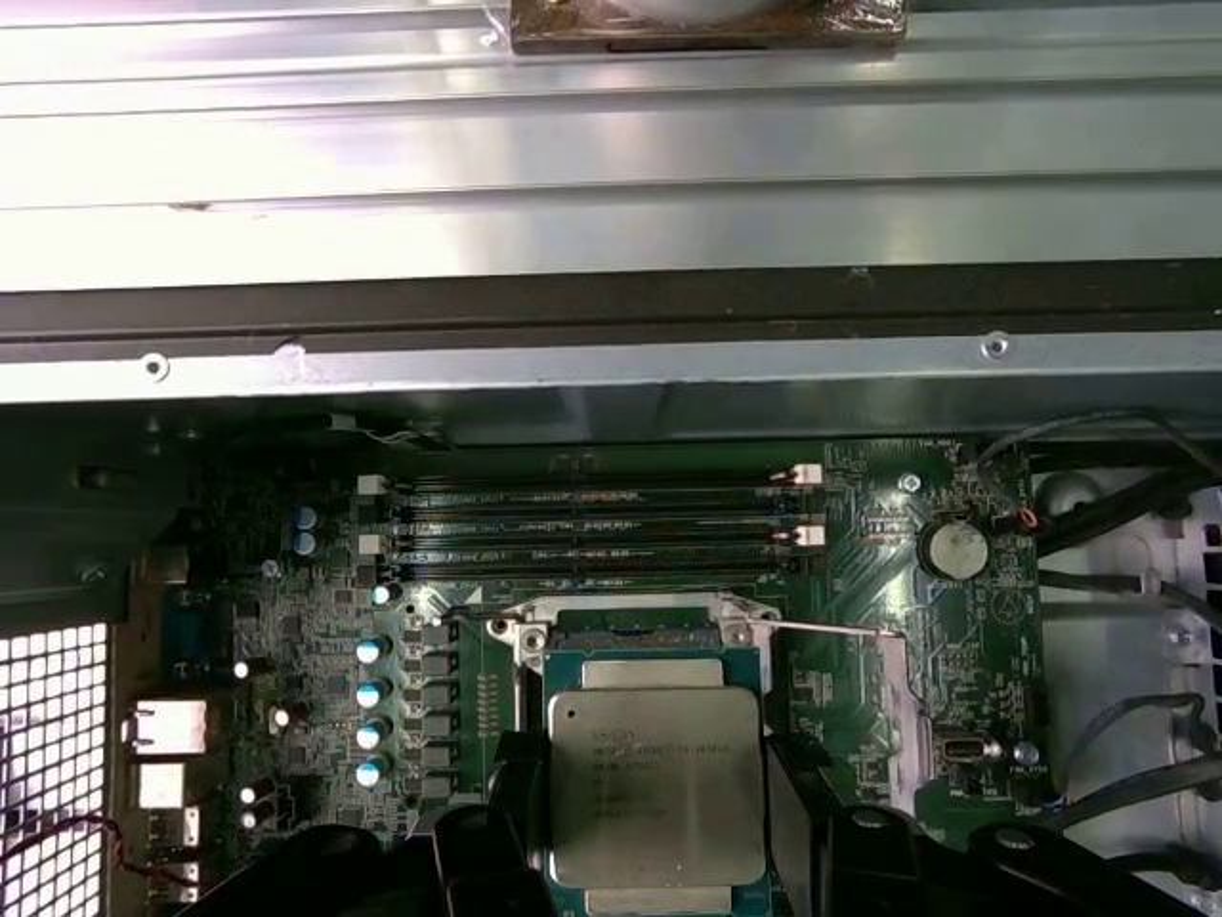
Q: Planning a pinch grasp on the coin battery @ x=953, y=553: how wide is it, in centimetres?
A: 2.3 centimetres
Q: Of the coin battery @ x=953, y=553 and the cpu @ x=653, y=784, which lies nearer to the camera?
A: the cpu
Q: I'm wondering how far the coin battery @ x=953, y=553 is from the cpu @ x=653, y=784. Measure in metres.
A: 0.158 metres
